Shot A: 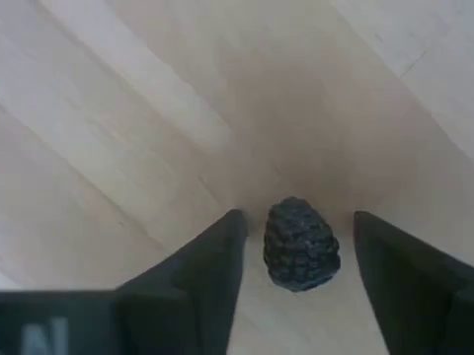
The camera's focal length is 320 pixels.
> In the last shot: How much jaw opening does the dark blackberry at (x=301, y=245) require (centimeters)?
1.8 cm.
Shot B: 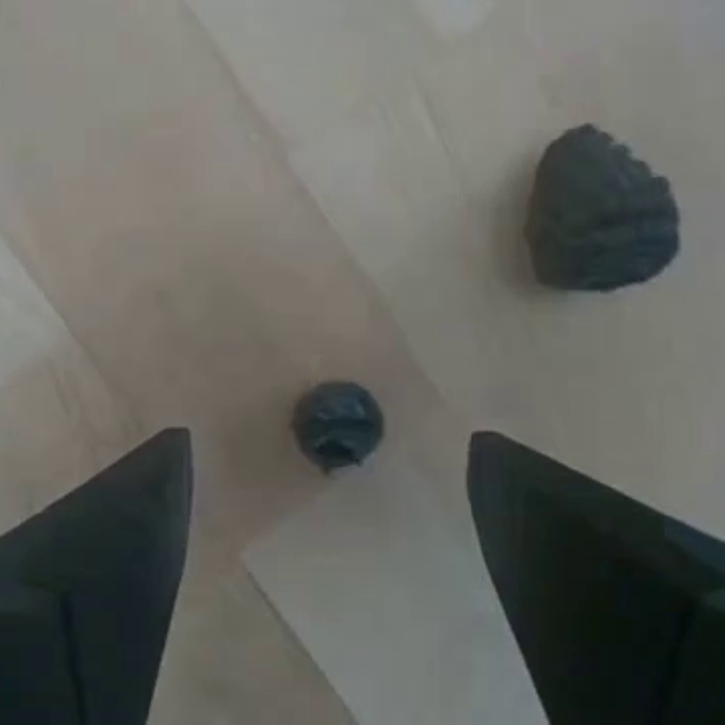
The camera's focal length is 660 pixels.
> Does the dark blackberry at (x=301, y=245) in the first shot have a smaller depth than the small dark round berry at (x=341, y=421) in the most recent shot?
Yes.
